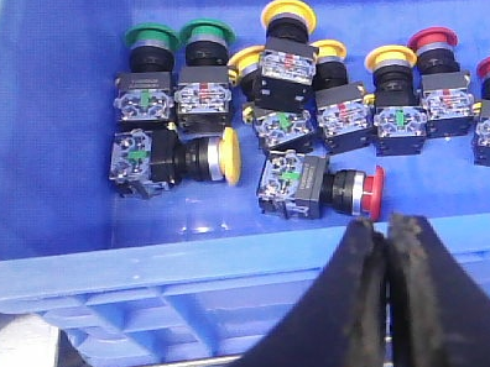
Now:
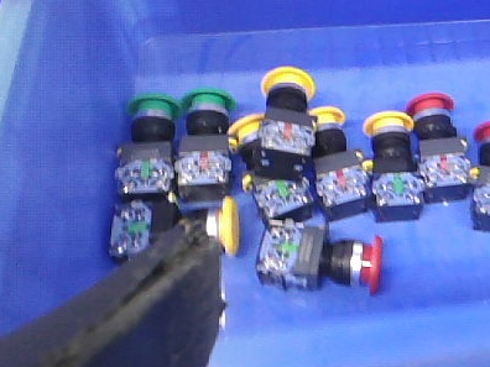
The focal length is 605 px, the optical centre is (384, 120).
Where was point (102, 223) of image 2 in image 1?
[101, 149]
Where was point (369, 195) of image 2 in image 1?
[370, 128]
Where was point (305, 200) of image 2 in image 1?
[305, 131]
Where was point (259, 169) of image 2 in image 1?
[259, 100]
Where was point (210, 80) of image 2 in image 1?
[210, 13]
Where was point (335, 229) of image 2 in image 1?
[336, 161]
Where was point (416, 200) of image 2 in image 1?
[418, 133]
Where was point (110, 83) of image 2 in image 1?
[107, 12]
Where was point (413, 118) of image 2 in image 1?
[416, 52]
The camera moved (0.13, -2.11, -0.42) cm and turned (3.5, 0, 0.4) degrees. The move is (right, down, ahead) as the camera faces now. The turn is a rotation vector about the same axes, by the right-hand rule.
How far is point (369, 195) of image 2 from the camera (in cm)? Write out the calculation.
In image 1: (370, 128)
Lens distortion: small
With the camera's turn undone = (370, 128) rotated by (-3.5, 0, -0.4) degrees = (370, 165)
Parallax in y = 165 - 195 = -30 px
Pixels from centre = 165 - 120 = 45 px
Depth = (focal length * move down - pixels from centre * move ahead) / parallax = (605 * (-2.11) - 45 * (-0.42)) / (-30) = (-1276.55 - (-18.9)) / (-30) = -1257.65 / (-30) = 41.9 cm
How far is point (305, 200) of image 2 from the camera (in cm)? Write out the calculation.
In image 1: (305, 131)
Lens distortion: small
With the camera's turn undone = (305, 131) rotated by (-3.5, 0, -0.4) degrees = (305, 169)
Parallax in y = 169 - 200 = -31 px
Pixels from centre = 169 - 120 = 49 px
Depth = (focal length * move down - pixels from centre * move ahead) / parallax = (605 * (-2.11) - 49 * (-0.42)) / (-31) = (-1276.55 - (-20.58)) / (-31) = -1255.97 / (-31) = 40.5 cm
